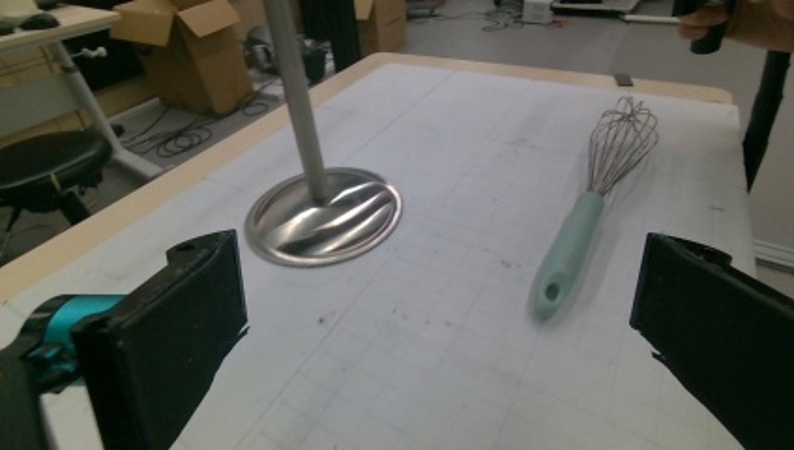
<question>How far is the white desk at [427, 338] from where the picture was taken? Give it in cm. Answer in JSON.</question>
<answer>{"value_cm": 27.0}</answer>
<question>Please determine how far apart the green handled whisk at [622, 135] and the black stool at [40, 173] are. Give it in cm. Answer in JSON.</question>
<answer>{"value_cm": 115.0}</answer>
